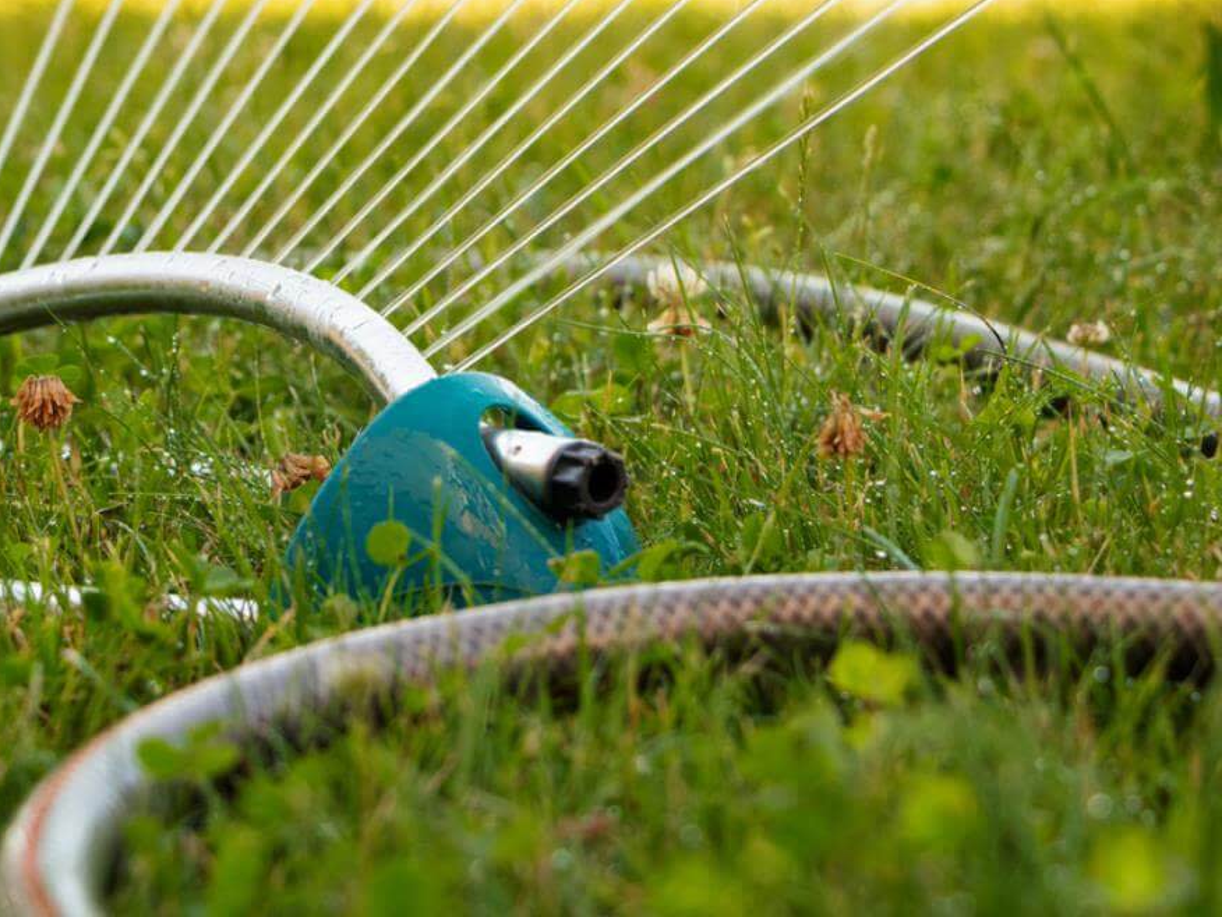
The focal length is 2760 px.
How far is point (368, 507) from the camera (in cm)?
81.7
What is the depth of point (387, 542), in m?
0.80
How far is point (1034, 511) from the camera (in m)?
0.91
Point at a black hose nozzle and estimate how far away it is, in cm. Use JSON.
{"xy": [560, 473], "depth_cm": 80.1}
